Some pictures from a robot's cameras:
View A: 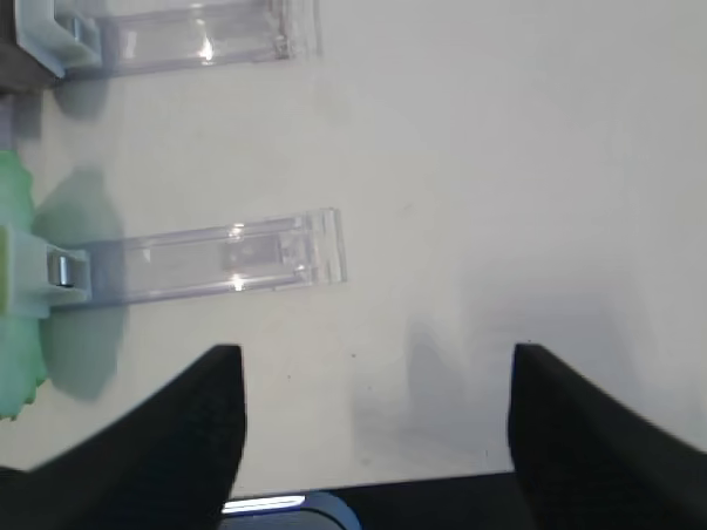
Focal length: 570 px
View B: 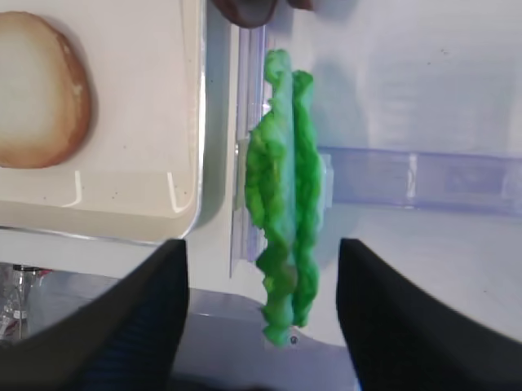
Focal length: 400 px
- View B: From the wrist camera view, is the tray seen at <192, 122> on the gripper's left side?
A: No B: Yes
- B
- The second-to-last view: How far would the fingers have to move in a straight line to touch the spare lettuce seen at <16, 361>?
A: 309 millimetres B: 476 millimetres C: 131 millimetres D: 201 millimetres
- D
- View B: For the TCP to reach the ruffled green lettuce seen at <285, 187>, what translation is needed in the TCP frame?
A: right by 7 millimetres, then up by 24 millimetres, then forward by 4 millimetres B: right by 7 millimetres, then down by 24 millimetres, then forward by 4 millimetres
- A
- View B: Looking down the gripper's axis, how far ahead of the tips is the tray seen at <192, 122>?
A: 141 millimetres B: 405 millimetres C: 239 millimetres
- A
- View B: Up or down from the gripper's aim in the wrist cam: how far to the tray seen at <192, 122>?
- up by 12 millimetres
